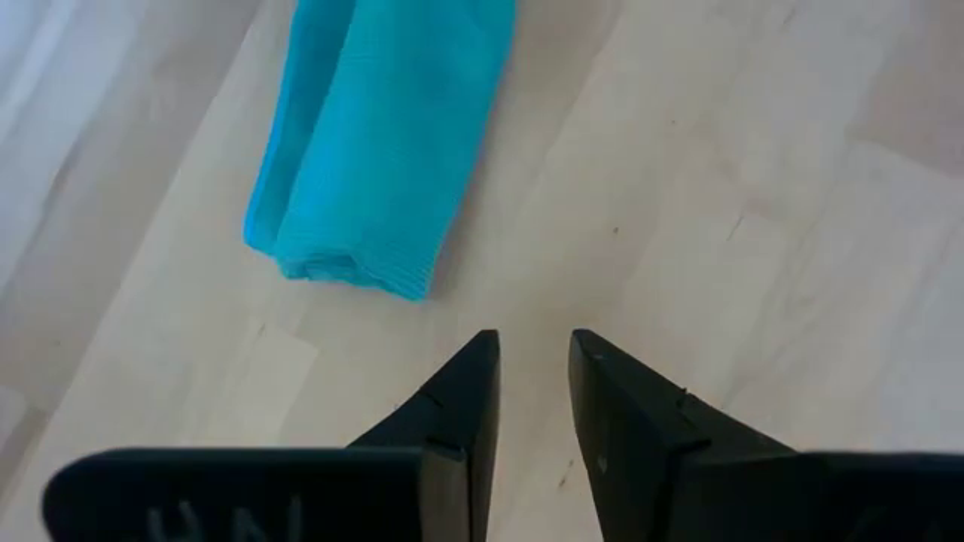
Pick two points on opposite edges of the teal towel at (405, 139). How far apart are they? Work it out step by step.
True size ≈ 7.9 cm
Edge pixels: (277, 109), (477, 157)
Apparent size = √((477 - 277)² + (157 - 109)²) = 206 px
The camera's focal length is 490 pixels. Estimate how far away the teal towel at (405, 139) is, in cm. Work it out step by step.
Depth = focal length × true size / apparent size = 490 × 7.9 / 206 = 18.8 cm
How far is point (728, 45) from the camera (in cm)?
18.5
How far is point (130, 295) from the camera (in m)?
0.207
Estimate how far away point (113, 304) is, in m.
0.208
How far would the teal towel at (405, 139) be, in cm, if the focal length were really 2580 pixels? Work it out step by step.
Depth = focal length × true size / apparent size = 2580 × 7.9 / 206 = 98.9 cm
